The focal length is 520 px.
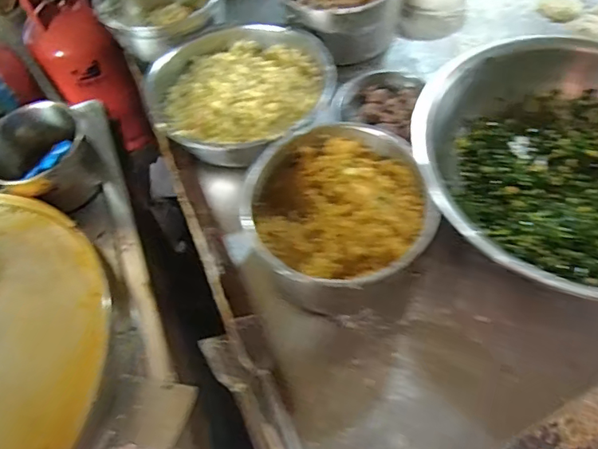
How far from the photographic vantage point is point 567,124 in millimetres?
737

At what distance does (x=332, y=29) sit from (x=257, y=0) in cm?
25.3

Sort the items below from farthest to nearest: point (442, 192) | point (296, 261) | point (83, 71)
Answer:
point (83, 71)
point (296, 261)
point (442, 192)

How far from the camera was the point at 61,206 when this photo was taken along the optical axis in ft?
2.64

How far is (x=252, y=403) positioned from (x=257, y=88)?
0.42m

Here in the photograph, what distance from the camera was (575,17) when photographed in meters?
0.83

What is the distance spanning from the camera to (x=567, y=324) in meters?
0.59

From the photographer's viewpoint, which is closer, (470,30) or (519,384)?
(519,384)

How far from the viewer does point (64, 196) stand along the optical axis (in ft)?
2.62

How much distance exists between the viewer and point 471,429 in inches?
22.47

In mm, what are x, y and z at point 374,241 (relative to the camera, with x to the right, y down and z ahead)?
(85, 16, 588)

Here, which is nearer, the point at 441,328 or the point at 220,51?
the point at 441,328

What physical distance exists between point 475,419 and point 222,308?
0.30 metres

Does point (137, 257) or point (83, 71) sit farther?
point (83, 71)

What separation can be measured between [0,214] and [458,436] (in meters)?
0.69

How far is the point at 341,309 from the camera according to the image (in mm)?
623

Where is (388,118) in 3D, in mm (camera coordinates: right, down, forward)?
(133, -160, 749)

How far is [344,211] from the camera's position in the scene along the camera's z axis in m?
0.62

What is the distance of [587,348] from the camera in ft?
1.91

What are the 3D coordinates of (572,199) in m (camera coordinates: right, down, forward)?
(0.347, -0.034, 0.646)

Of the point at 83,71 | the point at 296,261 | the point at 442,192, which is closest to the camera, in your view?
the point at 442,192

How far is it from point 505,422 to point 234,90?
53.5 cm

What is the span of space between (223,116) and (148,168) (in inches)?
40.31
